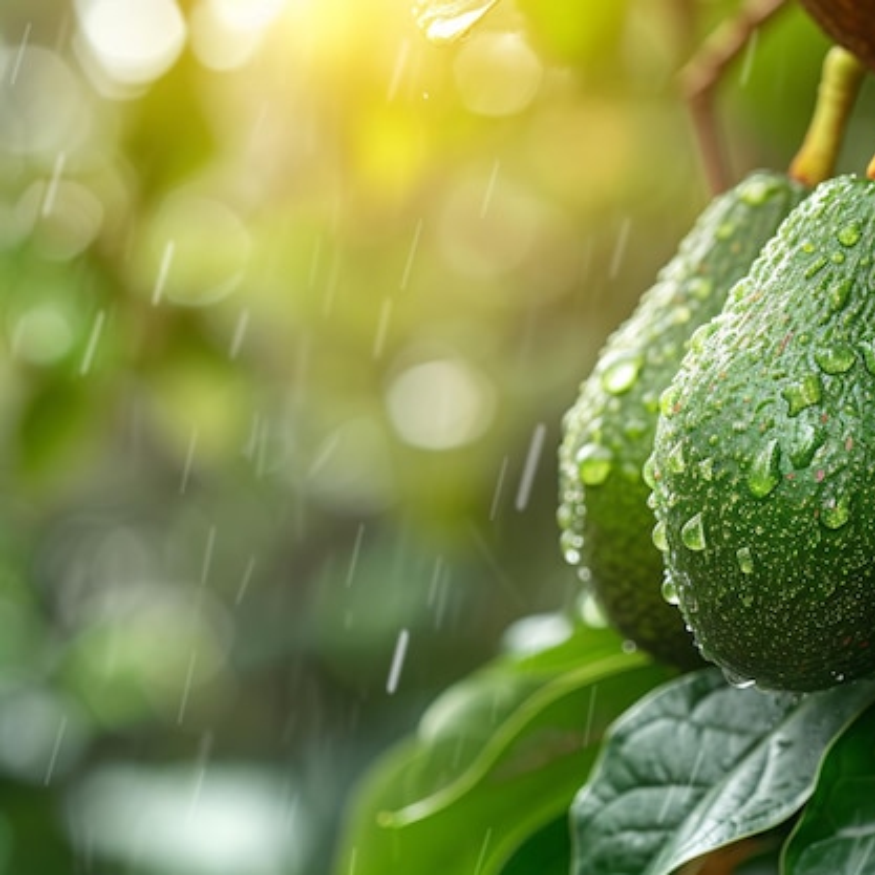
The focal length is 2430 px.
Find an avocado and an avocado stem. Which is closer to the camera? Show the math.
Avocado: pixel (827, 443), depth: about 46.4 cm
Avocado stem: pixel (827, 118), depth: about 55.5 cm
Comparison: 46.4 < 55.5
Answer: avocado
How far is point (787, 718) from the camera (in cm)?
53.8
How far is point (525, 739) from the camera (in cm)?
59.9
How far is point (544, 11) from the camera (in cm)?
79.2
